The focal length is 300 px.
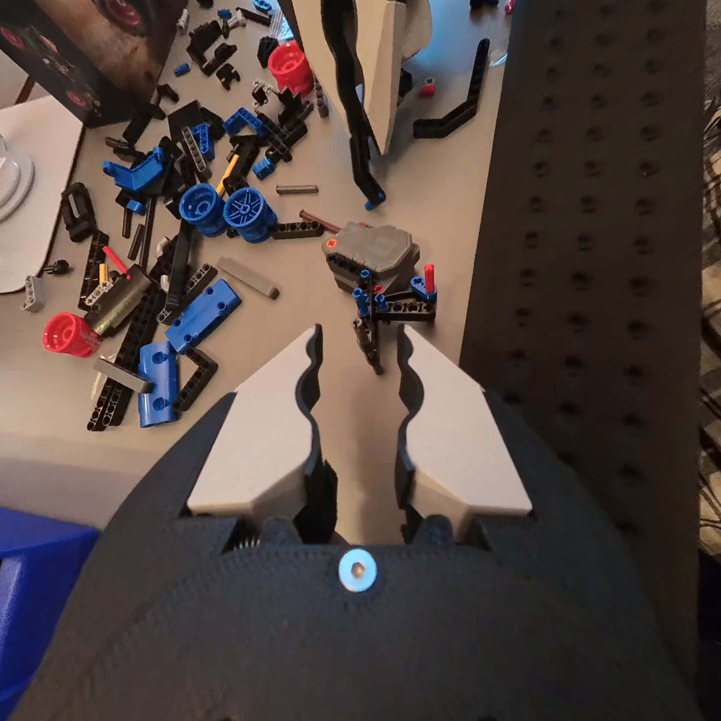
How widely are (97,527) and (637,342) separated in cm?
32.6

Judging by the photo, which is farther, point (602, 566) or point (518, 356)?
point (518, 356)

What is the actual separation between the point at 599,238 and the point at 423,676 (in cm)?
18.5

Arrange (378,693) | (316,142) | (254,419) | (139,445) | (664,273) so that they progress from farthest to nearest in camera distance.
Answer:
(316,142)
(139,445)
(664,273)
(254,419)
(378,693)

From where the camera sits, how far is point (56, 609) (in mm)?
161

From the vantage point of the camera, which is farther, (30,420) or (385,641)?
(30,420)

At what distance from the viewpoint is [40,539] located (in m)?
0.166

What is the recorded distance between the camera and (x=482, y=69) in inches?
7.90

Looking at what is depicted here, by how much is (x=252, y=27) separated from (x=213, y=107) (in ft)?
0.292

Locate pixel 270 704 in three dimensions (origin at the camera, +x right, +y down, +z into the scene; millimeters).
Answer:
(-11, 42, 37)

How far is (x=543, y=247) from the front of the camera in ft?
0.506

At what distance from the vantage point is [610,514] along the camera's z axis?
124 mm

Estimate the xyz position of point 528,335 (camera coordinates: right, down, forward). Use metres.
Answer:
(0.081, -0.012, 0.147)

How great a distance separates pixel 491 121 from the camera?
199 millimetres

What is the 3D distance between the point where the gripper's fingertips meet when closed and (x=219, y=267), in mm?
131

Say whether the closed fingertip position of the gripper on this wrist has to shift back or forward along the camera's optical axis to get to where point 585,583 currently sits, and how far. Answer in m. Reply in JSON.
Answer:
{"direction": "back", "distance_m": 0.101}

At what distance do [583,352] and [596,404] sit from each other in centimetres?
2.4

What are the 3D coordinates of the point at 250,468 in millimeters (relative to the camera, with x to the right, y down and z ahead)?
(-25, 25, 70)

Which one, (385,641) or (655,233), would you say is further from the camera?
(655,233)

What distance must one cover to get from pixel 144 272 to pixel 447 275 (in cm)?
22.1

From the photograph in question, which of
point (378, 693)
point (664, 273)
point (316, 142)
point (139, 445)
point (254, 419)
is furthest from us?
point (316, 142)

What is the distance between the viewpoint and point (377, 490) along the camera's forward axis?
16.5 centimetres

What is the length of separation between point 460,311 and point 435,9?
0.246 m

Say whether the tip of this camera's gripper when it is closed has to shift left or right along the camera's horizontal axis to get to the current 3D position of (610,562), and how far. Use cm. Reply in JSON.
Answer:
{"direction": "right", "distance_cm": 4.4}

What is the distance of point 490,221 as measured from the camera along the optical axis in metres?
0.173

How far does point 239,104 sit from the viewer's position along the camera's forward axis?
258 mm

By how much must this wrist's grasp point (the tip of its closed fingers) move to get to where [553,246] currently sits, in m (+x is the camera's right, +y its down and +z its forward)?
(0.098, -0.042, 0.002)
